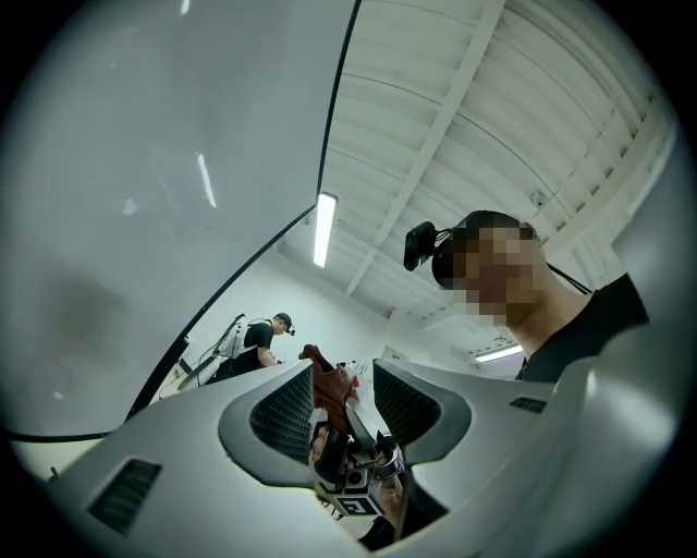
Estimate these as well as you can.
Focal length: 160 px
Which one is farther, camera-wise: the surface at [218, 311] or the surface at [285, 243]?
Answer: surface at [285, 243]
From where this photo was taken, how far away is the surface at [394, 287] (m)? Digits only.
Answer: 2.60
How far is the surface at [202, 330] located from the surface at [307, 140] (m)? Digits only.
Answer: 2.87
